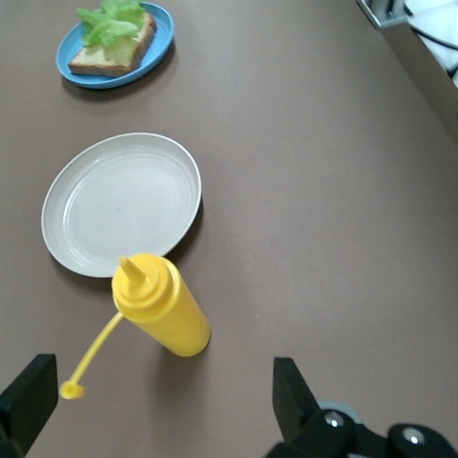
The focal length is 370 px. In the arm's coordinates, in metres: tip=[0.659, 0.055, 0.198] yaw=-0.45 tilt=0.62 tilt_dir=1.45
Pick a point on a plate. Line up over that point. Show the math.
Plate: pixel (126, 197)
Going straight down, the gripper lands at: (229, 390)
Gap right in the image ~ -0.116 m
Gap up in the image ~ 0.223 m
Image right, in the arm's axes = (cos(yaw), sin(yaw)) = (cos(-0.45), sin(-0.45)) = (0.900, -0.435)
Image up, in the arm's axes = (-sin(yaw), cos(yaw)) = (0.435, 0.900)
Move = gap right * image right + gap up * image up = -0.116 * (0.900, -0.435) + 0.223 * (0.435, 0.900) = (-0.007, 0.251) m
Target = tip + move = (0.659, 0.055) + (-0.007, 0.251) = (0.652, 0.306) m
Distance to move = sqrt((-0.007)**2 + 0.251**2) = 0.251 m
Lined up before the move (within 0.02 m)? 0.251 >= 0.02, so no
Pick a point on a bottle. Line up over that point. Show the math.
Bottle: pixel (151, 295)
Going straight down, the gripper lands at: (229, 390)
Gap right in the image ~ -0.028 m
Gap up in the image ~ 0.049 m
Image right, in the arm's axes = (cos(yaw), sin(yaw)) = (cos(-0.45), sin(-0.45)) = (0.900, -0.435)
Image up, in the arm's axes = (-sin(yaw), cos(yaw)) = (0.435, 0.900)
Move = gap right * image right + gap up * image up = -0.028 * (0.900, -0.435) + 0.049 * (0.435, 0.900) = (-0.004, 0.056) m
Target = tip + move = (0.659, 0.055) + (-0.004, 0.056) = (0.655, 0.111) m
Distance to move = sqrt((-0.004)**2 + 0.056**2) = 0.056 m
Lined up before the move (within 0.02 m)? 0.056 >= 0.02, so no
